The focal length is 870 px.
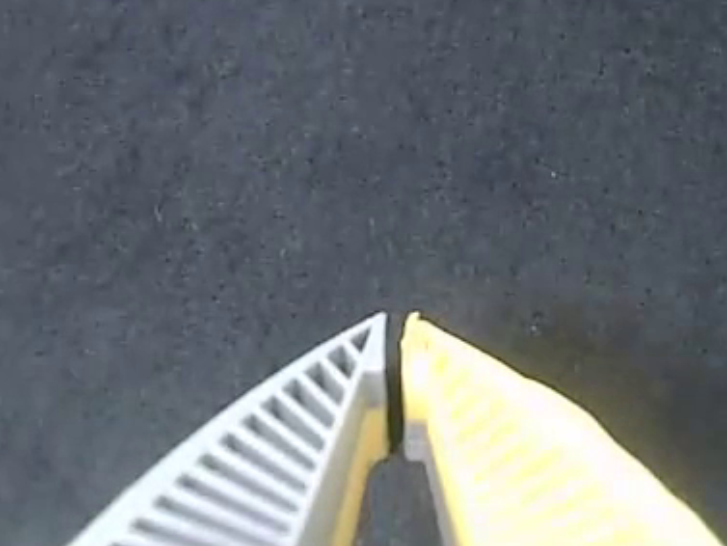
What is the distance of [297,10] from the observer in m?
0.169

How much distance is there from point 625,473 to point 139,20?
13.0 cm

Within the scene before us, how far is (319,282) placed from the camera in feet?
0.522

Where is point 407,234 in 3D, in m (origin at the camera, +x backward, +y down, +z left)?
(-0.158, -0.007, -0.008)

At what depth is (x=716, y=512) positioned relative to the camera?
14.1cm

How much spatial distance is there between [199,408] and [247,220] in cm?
3.4

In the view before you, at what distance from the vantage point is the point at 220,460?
9.9 centimetres

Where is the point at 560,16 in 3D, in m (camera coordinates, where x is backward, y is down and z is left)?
(-0.159, -0.048, -0.037)

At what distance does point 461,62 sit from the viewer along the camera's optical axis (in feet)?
0.529

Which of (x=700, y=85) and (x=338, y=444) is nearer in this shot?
(x=338, y=444)

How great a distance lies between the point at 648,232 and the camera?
0.492 ft

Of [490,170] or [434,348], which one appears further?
[490,170]

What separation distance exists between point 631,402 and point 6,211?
0.120m

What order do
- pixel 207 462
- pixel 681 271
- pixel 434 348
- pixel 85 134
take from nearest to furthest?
1. pixel 207 462
2. pixel 434 348
3. pixel 681 271
4. pixel 85 134

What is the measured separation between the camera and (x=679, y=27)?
0.155 metres

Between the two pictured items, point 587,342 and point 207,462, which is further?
point 587,342

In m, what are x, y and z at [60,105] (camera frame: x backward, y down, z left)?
(-0.175, -0.033, 0.059)

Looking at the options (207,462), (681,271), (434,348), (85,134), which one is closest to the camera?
(207,462)

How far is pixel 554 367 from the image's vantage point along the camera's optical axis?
149 mm

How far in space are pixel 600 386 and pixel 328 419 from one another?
2.30 inches

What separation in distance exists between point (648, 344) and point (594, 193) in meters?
0.028

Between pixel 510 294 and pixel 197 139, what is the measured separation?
66 mm

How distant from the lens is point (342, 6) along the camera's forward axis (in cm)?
16.8
